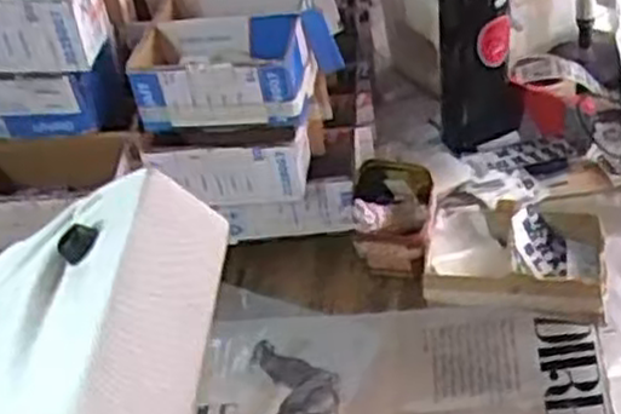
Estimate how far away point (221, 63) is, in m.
0.852
